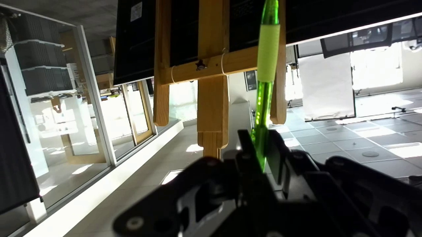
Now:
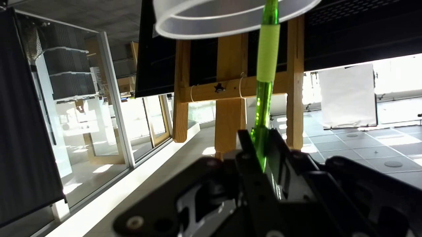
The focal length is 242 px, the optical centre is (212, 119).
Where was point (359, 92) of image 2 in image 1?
[338, 84]
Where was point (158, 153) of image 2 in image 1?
[141, 151]
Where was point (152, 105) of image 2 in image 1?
[133, 104]
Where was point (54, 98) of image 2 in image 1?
[27, 93]
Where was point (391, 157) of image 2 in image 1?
[368, 148]
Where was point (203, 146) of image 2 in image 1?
[187, 143]
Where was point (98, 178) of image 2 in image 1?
[77, 178]
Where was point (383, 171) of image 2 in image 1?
[362, 161]
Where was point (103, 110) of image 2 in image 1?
[82, 110]
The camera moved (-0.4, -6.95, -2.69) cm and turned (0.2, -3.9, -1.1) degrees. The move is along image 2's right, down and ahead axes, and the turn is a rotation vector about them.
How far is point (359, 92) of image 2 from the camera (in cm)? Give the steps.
In image 1: (338, 84)
Lens distortion: small
With the camera's turn undone = (338, 84) rotated by (-0.2, 3.9, 1.1) degrees = (360, 86)
Parallax in y = 86 - 92 = -6 px, too small to triangulate
Depth ≈ 311.5 cm
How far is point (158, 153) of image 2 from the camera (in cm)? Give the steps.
In image 1: (141, 151)
Lens distortion: small
With the camera's turn undone = (141, 151) rotated by (-0.2, 3.9, 1.1) degrees = (158, 150)
Parallax in y = 150 - 153 = -3 px, too small to triangulate
Depth ≈ 544.1 cm
